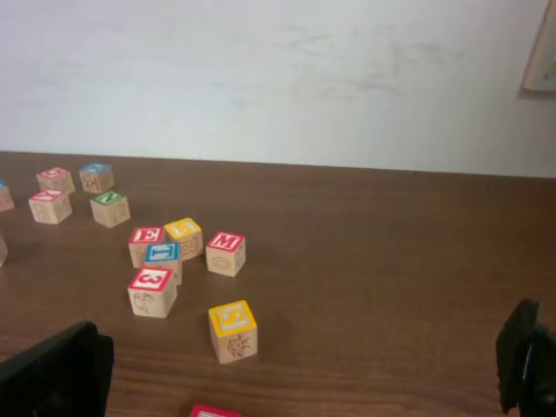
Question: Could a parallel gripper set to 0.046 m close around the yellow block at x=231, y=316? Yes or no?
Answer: yes

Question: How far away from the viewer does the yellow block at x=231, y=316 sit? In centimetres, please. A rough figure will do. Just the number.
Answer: 29

